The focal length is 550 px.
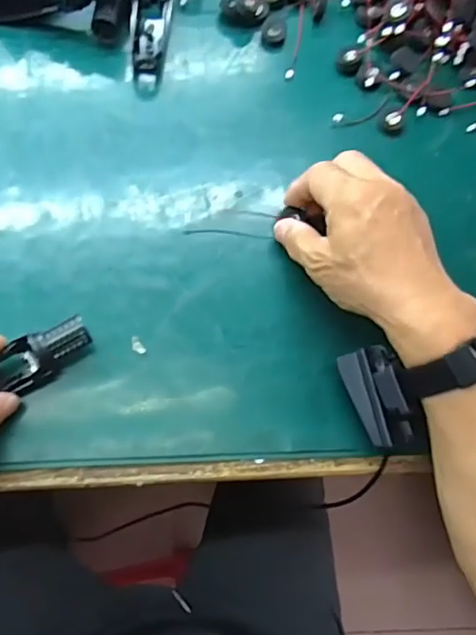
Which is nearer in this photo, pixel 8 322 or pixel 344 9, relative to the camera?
pixel 8 322

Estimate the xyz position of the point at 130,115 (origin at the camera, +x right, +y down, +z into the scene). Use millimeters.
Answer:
(-90, -163, 462)

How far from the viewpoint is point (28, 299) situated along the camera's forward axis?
1.309ft

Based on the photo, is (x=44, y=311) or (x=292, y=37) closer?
(x=44, y=311)

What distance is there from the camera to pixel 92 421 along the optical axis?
0.372 meters

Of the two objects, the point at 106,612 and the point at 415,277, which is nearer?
the point at 415,277

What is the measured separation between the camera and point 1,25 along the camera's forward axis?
1.543 feet

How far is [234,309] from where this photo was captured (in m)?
0.420

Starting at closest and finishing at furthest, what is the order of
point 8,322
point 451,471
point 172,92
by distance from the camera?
point 451,471 < point 8,322 < point 172,92

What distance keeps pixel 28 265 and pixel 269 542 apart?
40.8 cm

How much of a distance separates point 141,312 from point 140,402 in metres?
0.070

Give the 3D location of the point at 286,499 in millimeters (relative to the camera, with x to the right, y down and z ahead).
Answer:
(56, 218, 645)

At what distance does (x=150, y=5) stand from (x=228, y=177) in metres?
0.170

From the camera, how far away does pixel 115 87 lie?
47.5 cm

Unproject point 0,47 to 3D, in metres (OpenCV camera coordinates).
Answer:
(-0.211, -0.235, 0.490)

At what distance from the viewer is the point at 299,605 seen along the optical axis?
55.4cm

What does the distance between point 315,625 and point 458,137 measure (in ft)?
1.530

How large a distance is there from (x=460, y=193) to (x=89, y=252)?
297 mm

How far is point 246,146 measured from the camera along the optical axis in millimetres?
470

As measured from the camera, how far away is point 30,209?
0.420m

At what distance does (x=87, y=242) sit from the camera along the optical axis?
1.368 feet

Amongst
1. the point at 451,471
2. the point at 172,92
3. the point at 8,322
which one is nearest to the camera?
the point at 451,471

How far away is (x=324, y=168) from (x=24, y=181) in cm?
22.6
